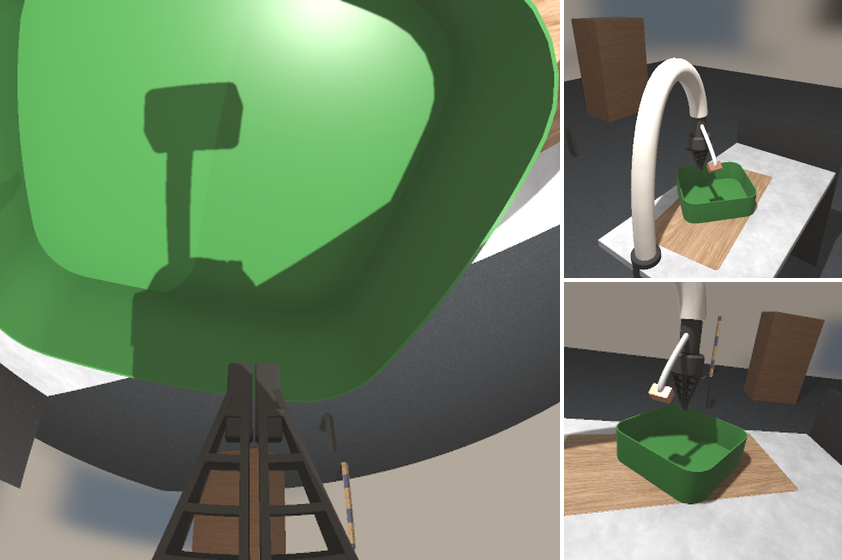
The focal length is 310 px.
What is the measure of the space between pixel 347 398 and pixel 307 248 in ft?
5.643

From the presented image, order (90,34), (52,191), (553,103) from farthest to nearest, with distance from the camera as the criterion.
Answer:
(52,191) > (90,34) > (553,103)

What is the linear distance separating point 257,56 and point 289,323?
7.79 inches

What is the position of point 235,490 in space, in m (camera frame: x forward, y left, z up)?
(2.097, 0.345, -1.737)

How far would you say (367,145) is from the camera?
16.6 centimetres

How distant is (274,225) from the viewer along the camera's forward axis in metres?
0.202

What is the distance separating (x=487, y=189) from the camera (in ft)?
0.376

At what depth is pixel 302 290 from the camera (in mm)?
244

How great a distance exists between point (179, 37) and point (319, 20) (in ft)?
0.239

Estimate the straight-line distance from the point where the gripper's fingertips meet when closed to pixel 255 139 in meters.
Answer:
0.123

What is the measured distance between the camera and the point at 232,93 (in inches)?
5.62

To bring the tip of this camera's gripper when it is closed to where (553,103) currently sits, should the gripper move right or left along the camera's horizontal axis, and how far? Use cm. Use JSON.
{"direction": "right", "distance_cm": 11.8}

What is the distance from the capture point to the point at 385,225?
0.671ft

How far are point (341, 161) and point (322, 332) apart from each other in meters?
0.133

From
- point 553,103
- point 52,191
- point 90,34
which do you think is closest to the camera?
point 553,103

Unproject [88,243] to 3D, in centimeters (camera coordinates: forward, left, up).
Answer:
(20.2, 14.7, 2.8)

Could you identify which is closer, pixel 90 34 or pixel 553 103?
pixel 553 103

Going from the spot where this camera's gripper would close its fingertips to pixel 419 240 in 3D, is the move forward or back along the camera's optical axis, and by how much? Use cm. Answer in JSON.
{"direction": "forward", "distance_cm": 4.1}

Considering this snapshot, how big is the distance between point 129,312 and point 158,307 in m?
0.023

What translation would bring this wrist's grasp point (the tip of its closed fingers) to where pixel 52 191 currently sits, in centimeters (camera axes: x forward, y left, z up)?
(4.6, 14.9, 10.0)

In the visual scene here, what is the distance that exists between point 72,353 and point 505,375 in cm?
251.9

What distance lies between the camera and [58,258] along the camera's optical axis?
0.685 ft

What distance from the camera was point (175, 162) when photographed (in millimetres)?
168

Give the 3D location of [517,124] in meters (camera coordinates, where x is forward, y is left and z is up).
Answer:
(0.094, -0.105, 0.067)

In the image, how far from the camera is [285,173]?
0.177 metres
